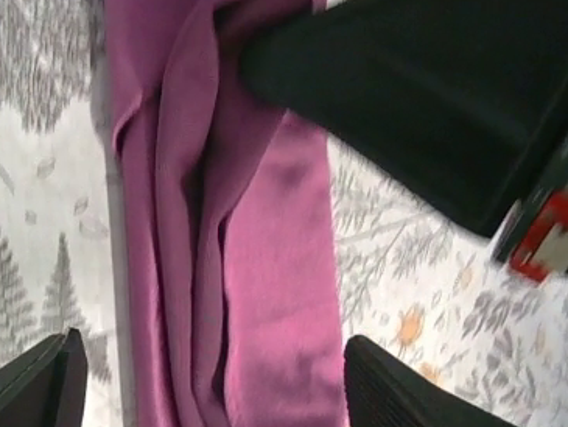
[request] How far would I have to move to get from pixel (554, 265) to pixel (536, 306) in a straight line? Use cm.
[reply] Around 28.2 cm, point to point.
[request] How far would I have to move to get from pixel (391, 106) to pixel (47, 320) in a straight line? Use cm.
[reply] Around 11.3 cm, point to point.
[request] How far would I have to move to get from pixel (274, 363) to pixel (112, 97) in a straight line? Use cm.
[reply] Around 10.4 cm, point to point.
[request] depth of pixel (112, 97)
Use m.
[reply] Roughly 0.197 m from the viewpoint.
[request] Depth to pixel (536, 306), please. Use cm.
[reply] That's 40.2 cm.
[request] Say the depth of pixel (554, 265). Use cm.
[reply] Roughly 13.9 cm.
